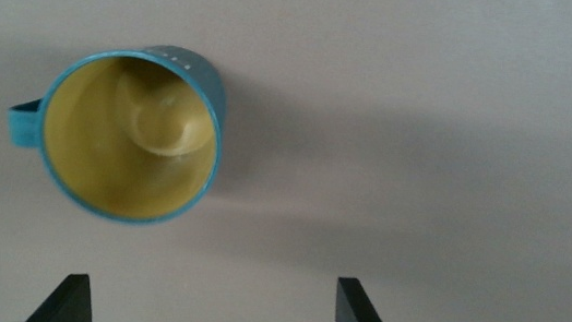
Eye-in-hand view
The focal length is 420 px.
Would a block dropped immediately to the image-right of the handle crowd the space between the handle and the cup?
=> Yes
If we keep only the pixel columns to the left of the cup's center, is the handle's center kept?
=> Yes
